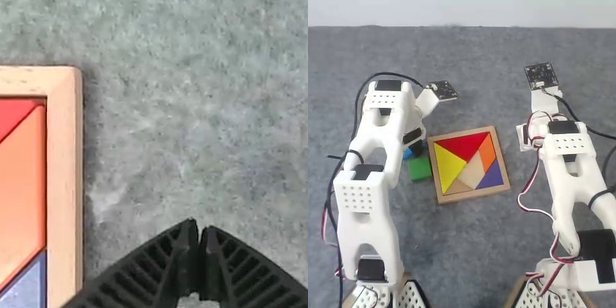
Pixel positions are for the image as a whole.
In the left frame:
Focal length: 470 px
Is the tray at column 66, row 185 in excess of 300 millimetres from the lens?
no
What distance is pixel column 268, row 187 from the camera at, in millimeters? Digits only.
167
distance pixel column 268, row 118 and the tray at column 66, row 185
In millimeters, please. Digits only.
75
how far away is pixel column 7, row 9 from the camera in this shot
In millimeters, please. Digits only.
182
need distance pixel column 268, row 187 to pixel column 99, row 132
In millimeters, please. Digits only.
64
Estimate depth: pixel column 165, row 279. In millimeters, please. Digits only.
107
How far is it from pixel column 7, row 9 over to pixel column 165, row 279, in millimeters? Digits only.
122
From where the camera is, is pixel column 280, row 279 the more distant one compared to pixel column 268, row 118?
no
